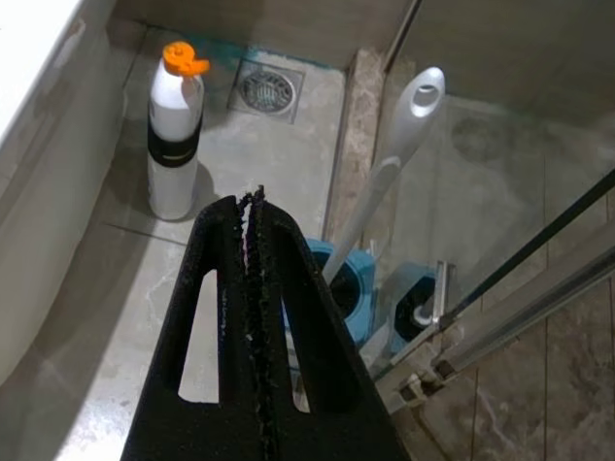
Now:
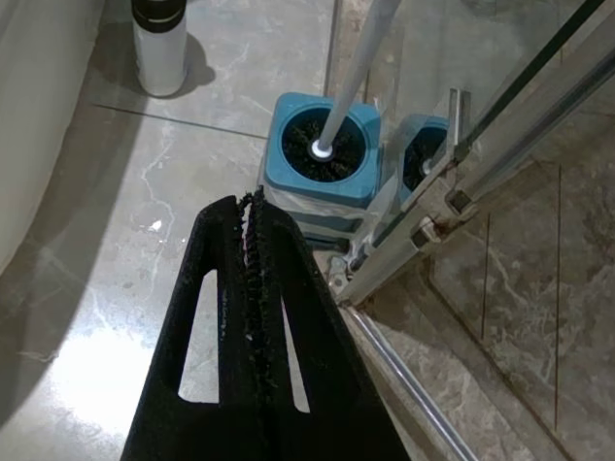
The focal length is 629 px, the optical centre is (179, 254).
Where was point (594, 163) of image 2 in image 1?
[579, 310]
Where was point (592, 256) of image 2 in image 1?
[578, 402]
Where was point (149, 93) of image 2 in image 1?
[158, 216]
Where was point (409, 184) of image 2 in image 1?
[401, 333]
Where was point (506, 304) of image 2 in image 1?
[494, 446]
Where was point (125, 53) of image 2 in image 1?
[138, 178]
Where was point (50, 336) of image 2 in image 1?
[44, 450]
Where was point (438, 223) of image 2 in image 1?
[425, 381]
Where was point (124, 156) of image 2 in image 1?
[130, 275]
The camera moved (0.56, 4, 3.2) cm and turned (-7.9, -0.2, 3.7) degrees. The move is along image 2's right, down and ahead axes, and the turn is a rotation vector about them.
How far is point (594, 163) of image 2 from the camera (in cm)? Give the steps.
In image 1: (579, 310)
Lens distortion: too large to triangulate
Estimated depth ≈ 74.9 cm
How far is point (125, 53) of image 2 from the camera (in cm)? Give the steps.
In image 1: (138, 178)
Lens distortion: small
With the camera's turn undone = (138, 178) rotated by (7.9, 0.2, -3.7) degrees = (131, 91)
Disparity in y = 91 - 53 = 38 px
Pixels from centre = 91 - 254 = -163 px
Depth = (focal length × move down - pixels from centre × move ahead) / disparity = (629 × 4 - (-163) × 3.2) / 38 = (2516 - (-521.6)) / 38 = 3037.6 / 38 = 79.9 cm
